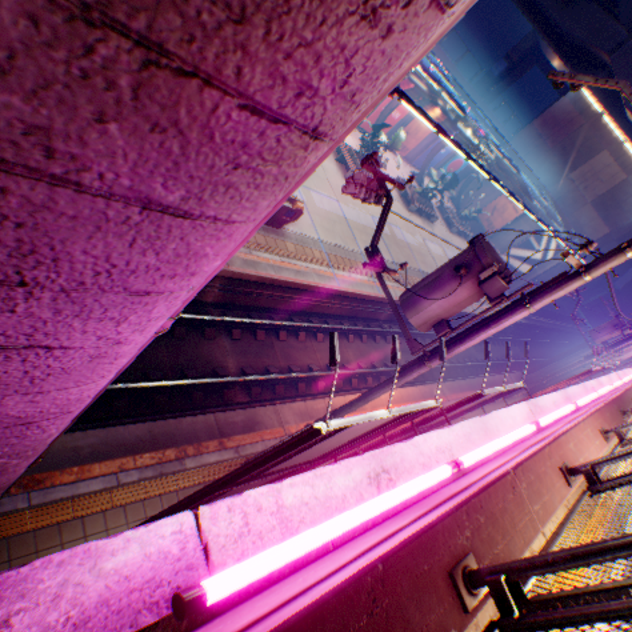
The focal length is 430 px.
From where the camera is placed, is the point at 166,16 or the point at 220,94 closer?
the point at 166,16

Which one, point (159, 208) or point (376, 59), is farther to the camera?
point (159, 208)

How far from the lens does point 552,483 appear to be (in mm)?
3653

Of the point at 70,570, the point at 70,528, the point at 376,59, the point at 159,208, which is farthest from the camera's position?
the point at 70,528

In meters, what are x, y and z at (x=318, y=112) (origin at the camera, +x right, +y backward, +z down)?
(0.01, -1.11, -0.51)

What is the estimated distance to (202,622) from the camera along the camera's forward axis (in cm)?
214

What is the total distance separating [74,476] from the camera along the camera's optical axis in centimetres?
768

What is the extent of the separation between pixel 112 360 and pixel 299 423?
10429mm

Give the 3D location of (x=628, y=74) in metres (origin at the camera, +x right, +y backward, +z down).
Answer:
(18.31, -24.28, -14.08)

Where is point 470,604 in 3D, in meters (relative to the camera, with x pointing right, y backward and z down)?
(0.78, -2.04, 1.45)

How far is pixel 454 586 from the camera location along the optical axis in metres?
2.06

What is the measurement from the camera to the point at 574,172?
3486 cm

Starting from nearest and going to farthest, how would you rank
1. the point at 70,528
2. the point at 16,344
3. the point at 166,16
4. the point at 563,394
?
the point at 166,16 < the point at 16,344 < the point at 70,528 < the point at 563,394

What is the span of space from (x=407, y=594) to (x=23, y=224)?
6.55 ft

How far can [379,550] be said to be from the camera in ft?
6.64

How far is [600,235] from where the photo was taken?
33189 mm

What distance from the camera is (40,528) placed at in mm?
6970

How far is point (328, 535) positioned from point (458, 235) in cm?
3685

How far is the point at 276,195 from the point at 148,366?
35.5 ft

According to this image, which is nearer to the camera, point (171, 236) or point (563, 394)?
point (171, 236)

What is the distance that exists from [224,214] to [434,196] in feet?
105

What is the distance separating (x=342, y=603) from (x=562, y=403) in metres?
8.12

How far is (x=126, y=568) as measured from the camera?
1.89m
